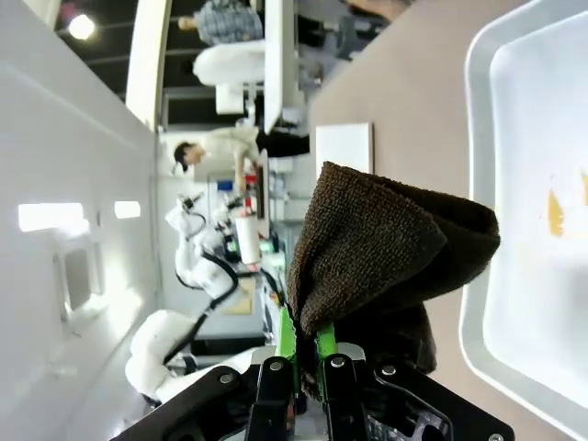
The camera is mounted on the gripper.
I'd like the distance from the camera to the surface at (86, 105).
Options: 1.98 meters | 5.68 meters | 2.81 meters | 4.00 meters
2.81 meters
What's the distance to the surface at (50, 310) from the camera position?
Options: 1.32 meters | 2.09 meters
2.09 meters
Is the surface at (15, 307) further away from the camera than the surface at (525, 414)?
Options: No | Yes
Yes
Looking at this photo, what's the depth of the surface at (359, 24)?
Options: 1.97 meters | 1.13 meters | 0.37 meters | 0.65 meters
1.97 meters
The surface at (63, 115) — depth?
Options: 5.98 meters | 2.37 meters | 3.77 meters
2.37 meters
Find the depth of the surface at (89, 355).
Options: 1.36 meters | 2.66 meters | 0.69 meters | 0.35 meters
2.66 meters
